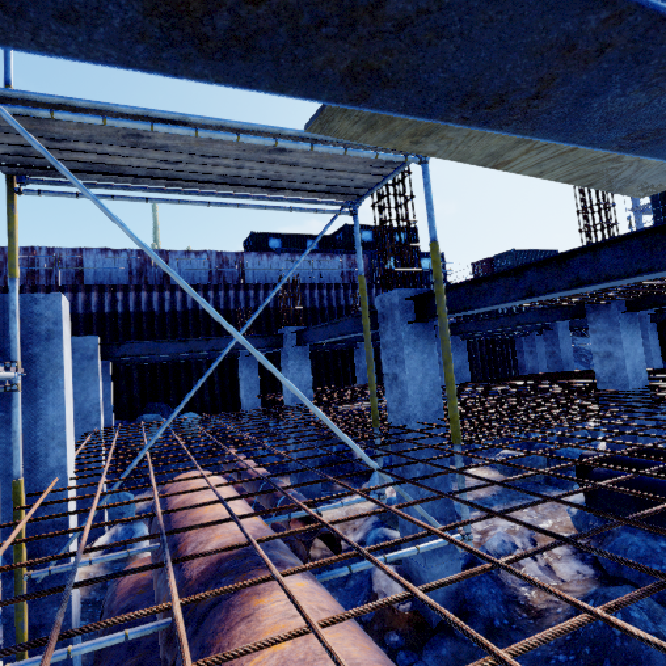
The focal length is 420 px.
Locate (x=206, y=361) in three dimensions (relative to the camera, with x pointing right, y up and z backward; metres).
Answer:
(-6.00, -1.30, -19.25)

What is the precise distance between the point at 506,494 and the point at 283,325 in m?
6.66

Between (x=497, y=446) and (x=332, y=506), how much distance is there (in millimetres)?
2108

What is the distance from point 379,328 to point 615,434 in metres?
3.31

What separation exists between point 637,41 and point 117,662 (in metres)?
5.35

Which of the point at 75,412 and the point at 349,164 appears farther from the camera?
the point at 75,412

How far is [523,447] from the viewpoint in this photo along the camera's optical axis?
41.2 ft

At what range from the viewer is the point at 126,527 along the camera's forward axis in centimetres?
867

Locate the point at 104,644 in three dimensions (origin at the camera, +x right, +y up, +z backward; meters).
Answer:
(-1.56, -2.11, -2.77)

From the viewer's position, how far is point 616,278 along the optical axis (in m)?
3.75

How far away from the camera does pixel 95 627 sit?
169 centimetres

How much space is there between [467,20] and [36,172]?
4769 millimetres

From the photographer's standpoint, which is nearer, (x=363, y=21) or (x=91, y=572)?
(x=363, y=21)

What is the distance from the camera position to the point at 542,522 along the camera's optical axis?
825 cm

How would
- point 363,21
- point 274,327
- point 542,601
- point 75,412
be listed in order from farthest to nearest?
point 274,327 → point 75,412 → point 542,601 → point 363,21

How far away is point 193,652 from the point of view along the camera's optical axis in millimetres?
2457

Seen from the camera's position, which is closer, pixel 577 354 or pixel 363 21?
pixel 363 21

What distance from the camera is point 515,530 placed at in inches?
310

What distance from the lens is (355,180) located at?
16.7 ft

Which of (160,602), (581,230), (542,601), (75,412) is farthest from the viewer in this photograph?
(581,230)

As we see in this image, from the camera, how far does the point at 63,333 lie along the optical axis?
14.4 ft

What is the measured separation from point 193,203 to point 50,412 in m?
2.78

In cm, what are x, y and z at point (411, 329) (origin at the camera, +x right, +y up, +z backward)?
(113, 6, -640)
